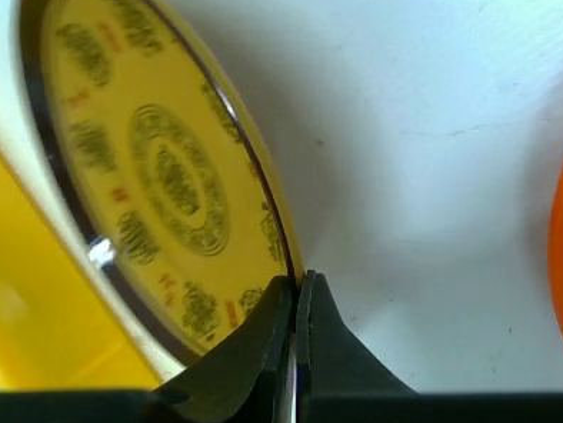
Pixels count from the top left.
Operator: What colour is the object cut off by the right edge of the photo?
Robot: Orange.
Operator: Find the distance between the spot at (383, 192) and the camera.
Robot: 6.8 in
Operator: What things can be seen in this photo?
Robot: A patterned plate or saucer held by a dark gripper, a yellow object, part of an orange object, and a pale surface.
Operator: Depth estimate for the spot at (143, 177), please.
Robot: 8.0 in
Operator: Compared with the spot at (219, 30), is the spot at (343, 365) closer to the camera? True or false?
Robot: True
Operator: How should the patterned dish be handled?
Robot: Grip its rim gently but securely.
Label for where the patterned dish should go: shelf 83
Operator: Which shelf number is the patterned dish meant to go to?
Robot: The patterned dish should go to shelf 83.
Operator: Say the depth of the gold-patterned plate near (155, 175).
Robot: 7.8 in
